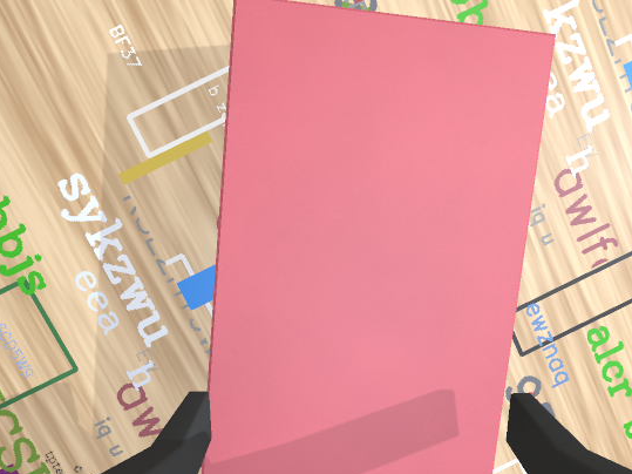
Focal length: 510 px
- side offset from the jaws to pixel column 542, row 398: Right: 3 inches.
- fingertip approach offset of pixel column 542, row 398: 2 inches.
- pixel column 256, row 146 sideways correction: Left: 1 inch.
